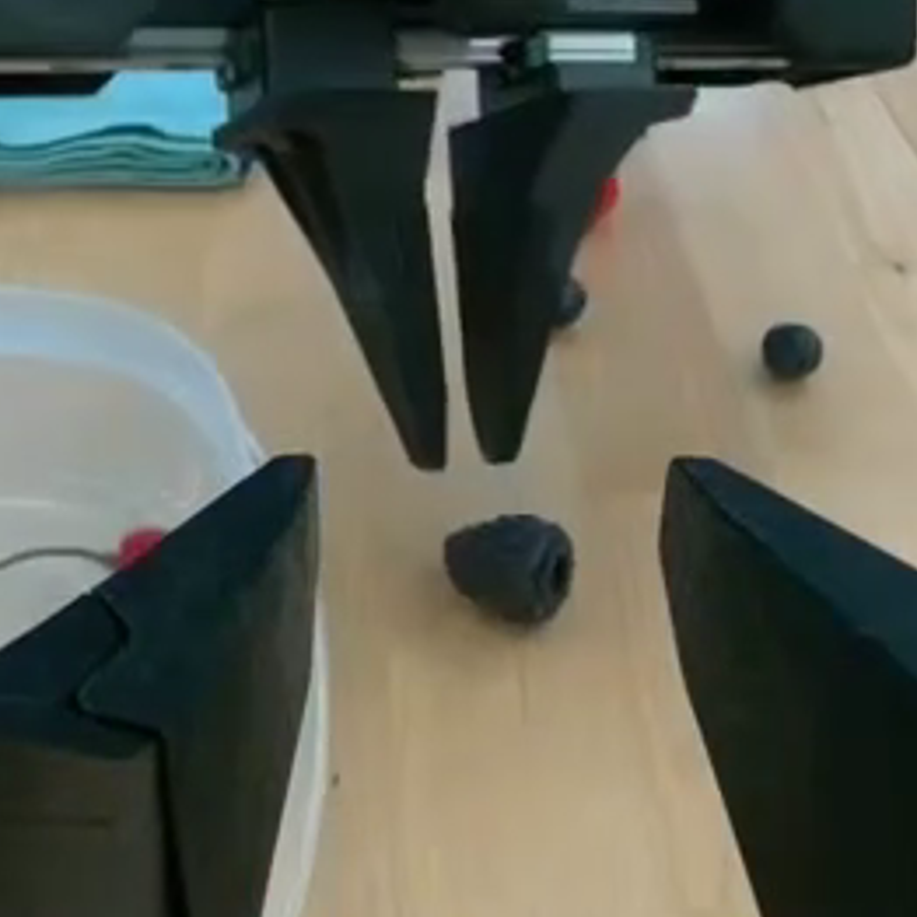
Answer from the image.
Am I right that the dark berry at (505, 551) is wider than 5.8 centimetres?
No.
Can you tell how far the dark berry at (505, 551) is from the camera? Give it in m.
Its depth is about 0.234 metres.
